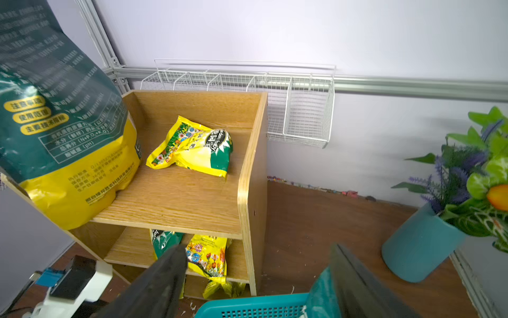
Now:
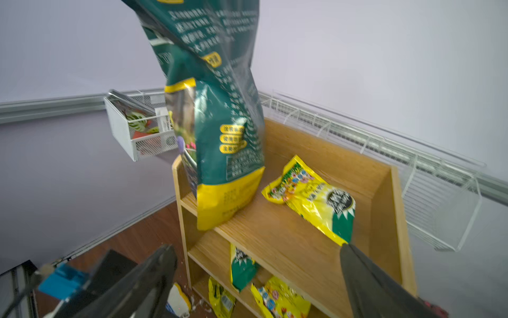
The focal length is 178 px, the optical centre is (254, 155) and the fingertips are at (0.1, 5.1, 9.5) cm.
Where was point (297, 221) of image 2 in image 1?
[188, 174]
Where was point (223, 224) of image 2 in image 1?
[102, 212]
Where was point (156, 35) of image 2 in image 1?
out of view
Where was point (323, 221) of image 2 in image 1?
[203, 162]
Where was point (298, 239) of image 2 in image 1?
[187, 190]
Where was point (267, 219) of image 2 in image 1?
[156, 186]
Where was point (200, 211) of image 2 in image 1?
[46, 209]
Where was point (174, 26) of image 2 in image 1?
out of view
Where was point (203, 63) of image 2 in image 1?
out of view
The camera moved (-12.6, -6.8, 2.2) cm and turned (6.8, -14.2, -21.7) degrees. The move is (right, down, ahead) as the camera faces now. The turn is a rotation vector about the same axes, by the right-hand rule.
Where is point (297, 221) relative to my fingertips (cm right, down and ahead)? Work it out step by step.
Same point in image 1: (188, 174)
Lens distortion: small
Corrected for the turn = (188, 174) rotated by (-6.8, 14.2, 21.7) degrees = (227, 177)
Disparity in x = 227 - 297 = -70 px
Pixels from centre = 227 - 254 = -27 px
Depth = (focal length * move right - pixels from centre * move ahead) / disparity = (178 * (-12.6) - (-27) * 2.2) / (-70) = (-2242.8 - (-59.4)) / (-70) = -2183.4 / (-70) = 31.2 cm
Right of the camera ≈ 7.4 cm
Down from the camera ≈ 10.7 cm
From the fingertips = (right, down, depth) - fingertips = (7.4, 10.7, 31.2) - (0.1, 5.1, 9.5) = (7.3, 5.6, 21.7) cm
Between the fingers? no
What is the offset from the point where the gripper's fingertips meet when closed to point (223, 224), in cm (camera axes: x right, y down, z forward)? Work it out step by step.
Same point in image 1: (102, 212)
Lens distortion: small
Corrected for the turn = (102, 212) rotated by (-6.8, 14.2, 21.7) degrees = (151, 179)
Disparity in x = 151 - 223 = -72 px
Pixels from centre = 151 - 254 = -103 px
Depth = (focal length * move right - pixels from centre * move ahead) / disparity = (178 * (-12.6) - (-103) * 2.2) / (-72) = (-2242.8 - (-226.6)) / (-72) = -2016.2 / (-72) = 28.0 cm
Right of the camera ≈ -4.9 cm
Down from the camera ≈ 10.1 cm
From the fingertips = (right, down, depth) - fingertips = (-4.9, 10.1, 28.0) - (0.1, 5.1, 9.5) = (-5.0, 5.0, 18.5) cm
Between the fingers? no
